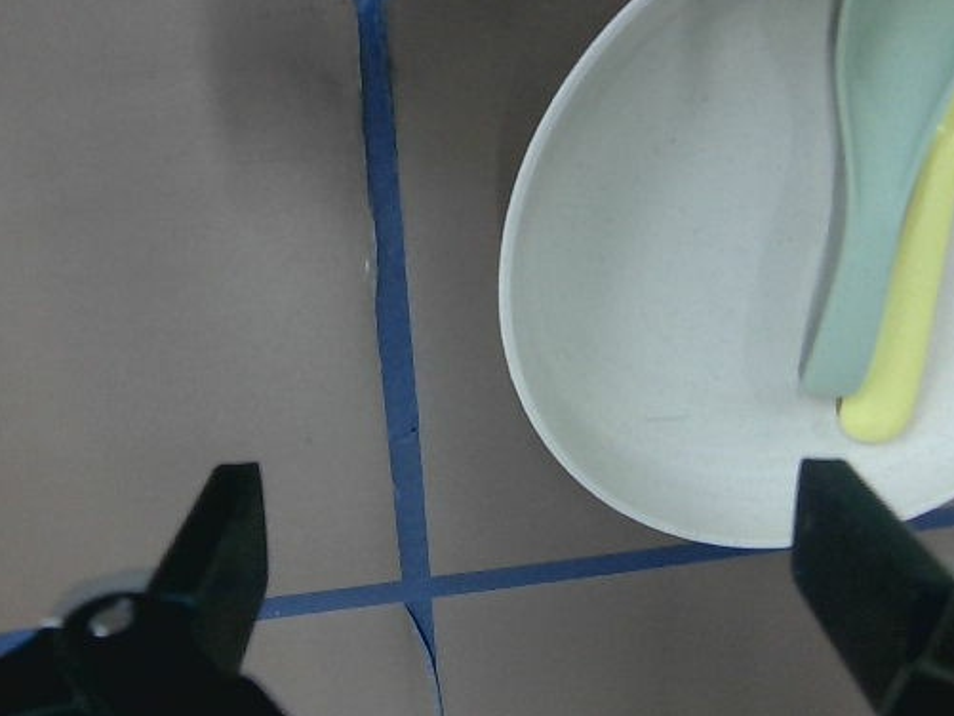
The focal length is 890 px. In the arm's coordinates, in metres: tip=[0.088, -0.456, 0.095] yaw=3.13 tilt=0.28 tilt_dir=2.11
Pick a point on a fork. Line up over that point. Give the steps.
Fork: pixel (874, 414)
Where the gripper would land: (457, 242)
Gap right in the picture ≈ 0.130 m
Gap up in the picture ≈ -0.064 m
Picture right, in the arm's axes = (cos(yaw), sin(yaw)) = (cos(3.13), sin(3.13)) = (-1.000, 0.012)
Picture up, in the arm's axes = (-sin(yaw), cos(yaw)) = (-0.012, -1.000)
Move = gap right × picture right + gap up × picture up = 0.130 × (-1.000, 0.012) + (-0.064) × (-0.012, -1.000) = (-0.129, 0.066) m
New position = tip + move = (0.088, -0.456) + (-0.129, 0.066) = (-0.041, -0.390) m
Length of the move = √((-0.129)² + 0.066²) = 0.145 m
Lined up to begin with (within 0.02 m)? 0.145 ≥ 0.02, so no
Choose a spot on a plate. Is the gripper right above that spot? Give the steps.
Plate: pixel (667, 246)
Where the gripper would land: (457, 242)
Gap right in the picture ≈ 0.063 m
Gap up in the picture ≈ -0.006 m
Picture right, in the arm's axes = (cos(yaw), sin(yaw)) = (cos(3.13), sin(3.13)) = (-1.000, 0.012)
Picture up, in the arm's axes = (-sin(yaw), cos(yaw)) = (-0.012, -1.000)
Move = gap right × picture right + gap up × picture up = 0.063 × (-1.000, 0.012) + (-0.006) × (-0.012, -1.000) = (-0.063, 0.007) m
New position = tip + move = (0.088, -0.456) + (-0.063, 0.007) = (0.025, -0.449) m
Length of the move = √((-0.063)² + 0.007²) = 0.063 m
Lined up (within 0.02 m)? 0.063 ≥ 0.02, so no
